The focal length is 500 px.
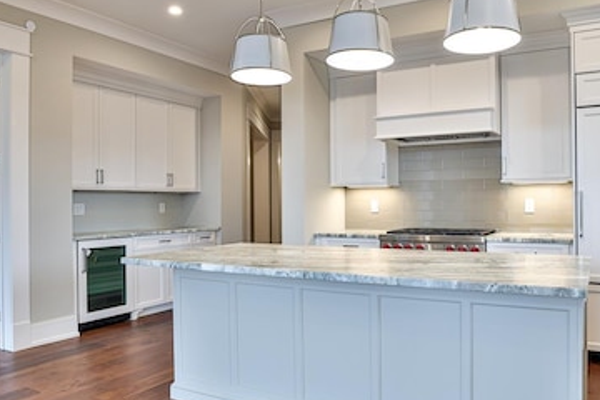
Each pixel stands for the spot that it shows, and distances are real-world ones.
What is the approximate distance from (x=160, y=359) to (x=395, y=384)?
2230 mm

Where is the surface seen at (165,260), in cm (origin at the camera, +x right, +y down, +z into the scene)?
(-65, 31, 262)

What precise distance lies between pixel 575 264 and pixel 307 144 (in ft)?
8.98

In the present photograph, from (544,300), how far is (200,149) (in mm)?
4907

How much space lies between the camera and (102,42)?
4.86 metres

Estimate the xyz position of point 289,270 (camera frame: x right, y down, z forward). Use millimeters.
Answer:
(-36, 306, 2177)

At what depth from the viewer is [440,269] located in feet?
6.83

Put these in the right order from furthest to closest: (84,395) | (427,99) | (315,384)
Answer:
1. (427,99)
2. (84,395)
3. (315,384)

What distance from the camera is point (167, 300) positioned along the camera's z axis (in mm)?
5591

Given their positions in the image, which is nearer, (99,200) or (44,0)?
(44,0)

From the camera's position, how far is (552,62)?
3802 mm

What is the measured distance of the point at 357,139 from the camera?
4712mm

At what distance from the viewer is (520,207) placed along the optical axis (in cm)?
422

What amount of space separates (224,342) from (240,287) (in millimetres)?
349

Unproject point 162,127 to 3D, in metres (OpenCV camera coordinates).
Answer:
(-1.46, -0.78, 5.78)

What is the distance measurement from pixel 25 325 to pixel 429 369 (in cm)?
349

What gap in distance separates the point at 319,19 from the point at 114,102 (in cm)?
233

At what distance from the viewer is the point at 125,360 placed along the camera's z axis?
12.8 ft

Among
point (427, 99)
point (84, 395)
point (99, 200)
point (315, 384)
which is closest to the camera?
point (315, 384)

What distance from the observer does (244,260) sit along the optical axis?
8.25 ft

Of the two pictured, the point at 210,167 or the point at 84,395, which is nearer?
the point at 84,395

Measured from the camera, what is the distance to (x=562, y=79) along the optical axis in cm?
377

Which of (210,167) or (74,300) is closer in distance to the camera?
(74,300)
